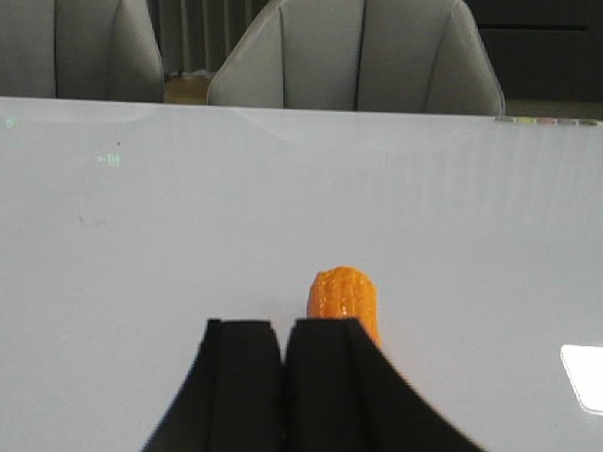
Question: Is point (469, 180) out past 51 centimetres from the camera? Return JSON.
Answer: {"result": true}

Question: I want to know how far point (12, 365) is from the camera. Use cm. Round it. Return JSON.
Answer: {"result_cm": 39}

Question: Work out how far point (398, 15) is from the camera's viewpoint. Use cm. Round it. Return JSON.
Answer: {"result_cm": 102}

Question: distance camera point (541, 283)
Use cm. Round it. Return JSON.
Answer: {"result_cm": 49}

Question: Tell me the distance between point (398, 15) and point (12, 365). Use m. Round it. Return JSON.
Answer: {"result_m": 0.85}

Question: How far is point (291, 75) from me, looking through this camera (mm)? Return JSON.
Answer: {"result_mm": 1036}

